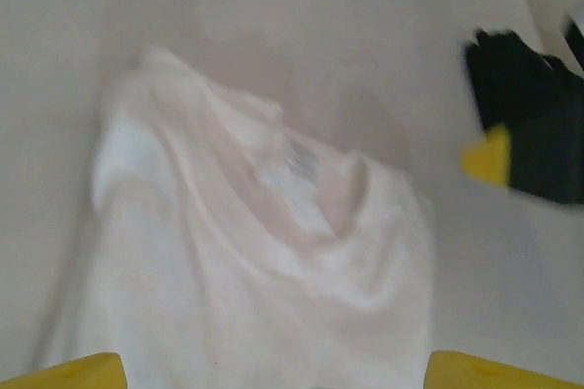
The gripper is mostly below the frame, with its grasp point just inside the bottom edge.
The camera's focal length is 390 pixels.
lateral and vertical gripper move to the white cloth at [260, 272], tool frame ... Left: 8 millimetres, then down: 61 millimetres.
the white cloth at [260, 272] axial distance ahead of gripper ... 140 millimetres.
